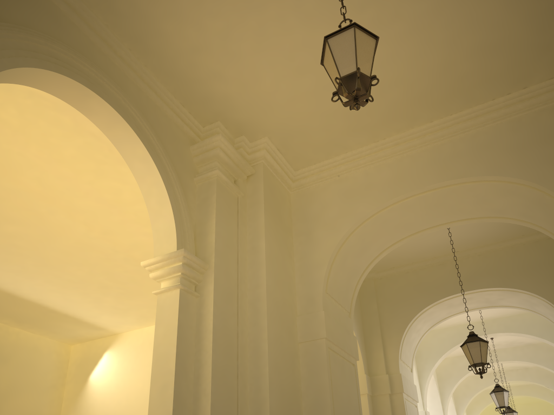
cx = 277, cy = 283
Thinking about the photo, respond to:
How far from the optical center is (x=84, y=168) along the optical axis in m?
8.10

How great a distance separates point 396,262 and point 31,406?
1183 centimetres

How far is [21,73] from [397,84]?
466cm

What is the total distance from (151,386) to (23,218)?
5870mm

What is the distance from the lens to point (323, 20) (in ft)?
18.6

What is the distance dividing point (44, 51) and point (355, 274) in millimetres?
5571

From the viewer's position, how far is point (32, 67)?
4.54m

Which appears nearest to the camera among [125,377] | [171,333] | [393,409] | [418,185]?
[171,333]

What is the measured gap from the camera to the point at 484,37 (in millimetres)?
5956

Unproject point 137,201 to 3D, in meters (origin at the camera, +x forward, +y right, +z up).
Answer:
(9.02, -2.65, 1.55)

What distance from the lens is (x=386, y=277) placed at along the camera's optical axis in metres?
11.8

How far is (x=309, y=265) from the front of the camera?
7606 millimetres

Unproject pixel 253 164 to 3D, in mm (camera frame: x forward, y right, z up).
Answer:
(7602, -378, 1912)

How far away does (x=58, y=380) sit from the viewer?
15.8m

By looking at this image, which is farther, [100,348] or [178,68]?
[100,348]

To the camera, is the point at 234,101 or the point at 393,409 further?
the point at 393,409

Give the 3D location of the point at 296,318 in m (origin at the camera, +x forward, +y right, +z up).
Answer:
(7.31, 0.30, -0.55)

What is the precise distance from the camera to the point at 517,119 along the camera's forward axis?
22.4 feet

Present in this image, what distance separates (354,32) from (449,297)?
8389 mm

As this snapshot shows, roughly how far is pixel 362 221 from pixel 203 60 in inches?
131

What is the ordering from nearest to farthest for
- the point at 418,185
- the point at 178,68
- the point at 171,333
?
the point at 171,333, the point at 178,68, the point at 418,185

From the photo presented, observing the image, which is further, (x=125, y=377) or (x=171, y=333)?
(x=125, y=377)

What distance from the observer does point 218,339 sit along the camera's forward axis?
5840 millimetres
